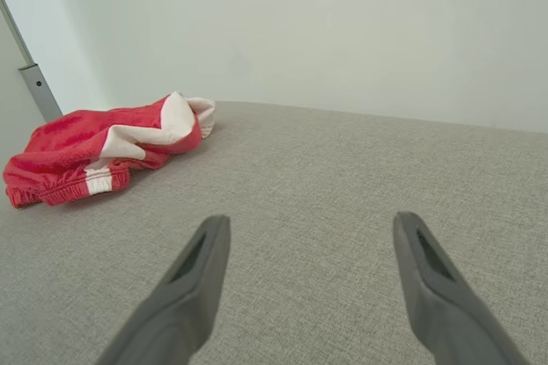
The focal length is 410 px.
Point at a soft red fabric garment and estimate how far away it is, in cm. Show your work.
Location: (82, 153)
Opposite edges: (3, 173), (213, 122)
Apparent size = √((213 - 3)² + (173 - 122)²) = 216 px
True size ≈ 19.7 cm
Depth = focal length × true size / apparent size = 410 × 19.7 / 216 = 37.4 cm
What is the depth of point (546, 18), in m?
0.47
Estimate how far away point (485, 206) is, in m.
0.26
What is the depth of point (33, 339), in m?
0.24
